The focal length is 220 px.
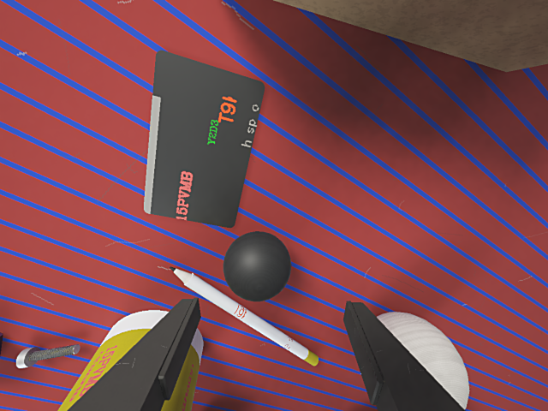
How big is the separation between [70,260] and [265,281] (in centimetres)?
12.4

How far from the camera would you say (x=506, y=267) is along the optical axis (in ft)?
0.606

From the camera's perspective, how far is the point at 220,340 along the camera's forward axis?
6.85 inches

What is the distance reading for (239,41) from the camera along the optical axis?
0.357 ft

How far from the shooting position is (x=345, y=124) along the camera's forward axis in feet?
0.423

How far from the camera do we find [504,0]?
0.077 metres

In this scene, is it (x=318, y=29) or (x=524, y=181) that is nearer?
(x=318, y=29)

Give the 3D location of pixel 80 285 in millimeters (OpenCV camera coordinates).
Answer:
(-125, 52, 143)

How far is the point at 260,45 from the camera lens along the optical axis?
11.1 centimetres

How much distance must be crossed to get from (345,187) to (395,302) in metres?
0.114

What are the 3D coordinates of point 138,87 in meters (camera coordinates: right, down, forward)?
(-0.068, -0.059, 0.110)

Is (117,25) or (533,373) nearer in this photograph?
(117,25)

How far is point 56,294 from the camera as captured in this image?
5.64 inches

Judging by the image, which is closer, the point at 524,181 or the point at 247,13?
the point at 247,13

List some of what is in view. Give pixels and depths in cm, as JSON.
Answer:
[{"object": "pen", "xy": [245, 315], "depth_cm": 15.9}, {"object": "card", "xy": [199, 139], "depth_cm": 12.1}, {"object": "ball", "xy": [257, 266], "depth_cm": 11.1}, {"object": "bolt", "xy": [38, 354], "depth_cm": 15.0}]

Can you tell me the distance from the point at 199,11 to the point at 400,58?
105 millimetres

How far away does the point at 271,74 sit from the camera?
116 mm

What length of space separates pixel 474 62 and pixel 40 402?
0.381 meters
